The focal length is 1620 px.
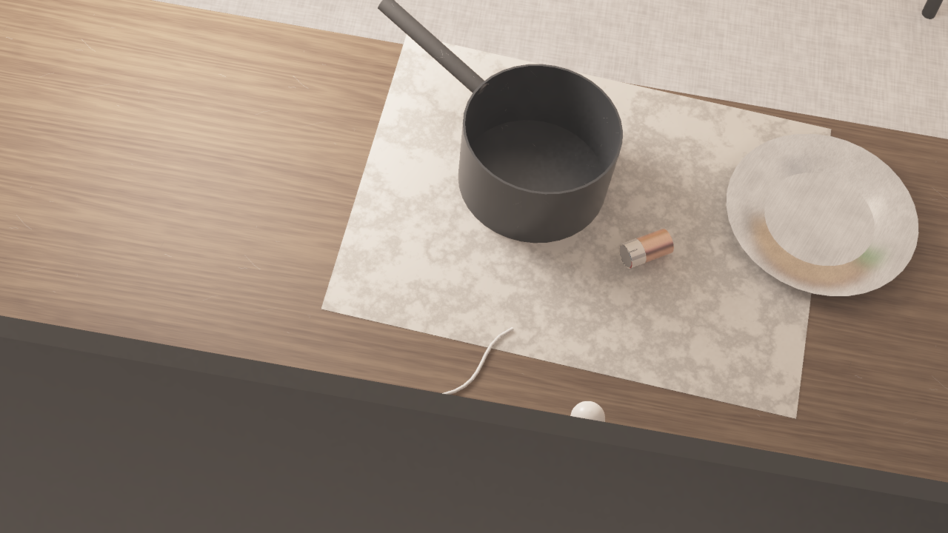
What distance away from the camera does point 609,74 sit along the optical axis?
305.7cm

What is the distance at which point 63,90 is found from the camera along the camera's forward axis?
83.48 inches

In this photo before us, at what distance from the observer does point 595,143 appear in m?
2.119

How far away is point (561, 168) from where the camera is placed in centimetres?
211.7

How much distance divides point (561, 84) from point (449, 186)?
19.6 centimetres

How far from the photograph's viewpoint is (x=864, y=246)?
6.864 ft

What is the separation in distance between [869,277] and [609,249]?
12.99 inches

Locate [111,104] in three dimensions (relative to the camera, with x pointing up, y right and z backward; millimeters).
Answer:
(212, -473, -2116)

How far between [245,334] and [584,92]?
530mm

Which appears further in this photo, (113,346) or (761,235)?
(761,235)

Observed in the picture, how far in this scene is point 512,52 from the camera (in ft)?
10.053

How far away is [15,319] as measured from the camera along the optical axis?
4.524 ft

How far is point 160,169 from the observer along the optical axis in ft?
6.785

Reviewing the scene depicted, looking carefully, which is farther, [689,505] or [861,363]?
[861,363]

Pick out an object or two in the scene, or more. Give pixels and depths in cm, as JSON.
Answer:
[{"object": "pot", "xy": [529, 143], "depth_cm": 213.4}]

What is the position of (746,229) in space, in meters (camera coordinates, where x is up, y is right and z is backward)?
(0.047, 0.349, -2.078)

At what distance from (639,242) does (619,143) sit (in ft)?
0.417
